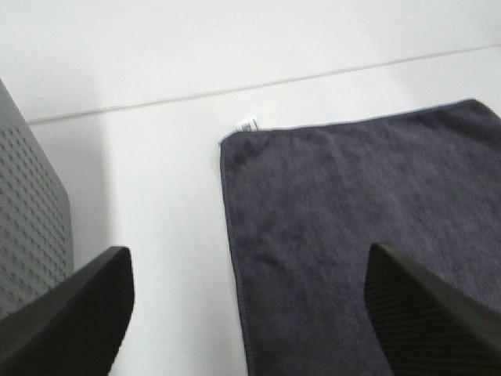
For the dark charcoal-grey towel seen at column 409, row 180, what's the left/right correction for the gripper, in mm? right: 168 millimeters
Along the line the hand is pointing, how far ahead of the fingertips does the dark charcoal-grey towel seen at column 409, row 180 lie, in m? about 0.264 meters
